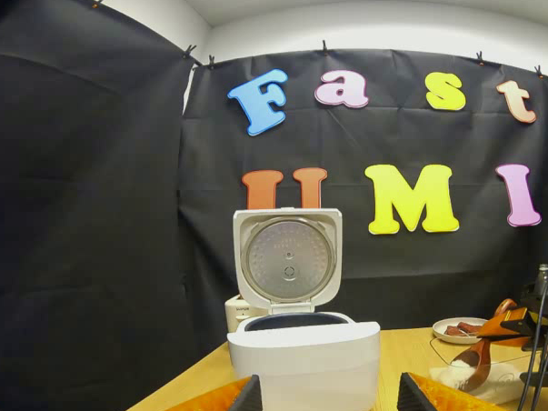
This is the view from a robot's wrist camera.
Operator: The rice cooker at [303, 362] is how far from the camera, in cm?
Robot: 31.1 cm.
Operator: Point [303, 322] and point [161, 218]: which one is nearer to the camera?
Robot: Point [303, 322].
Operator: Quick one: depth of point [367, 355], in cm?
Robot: 32.1 cm.
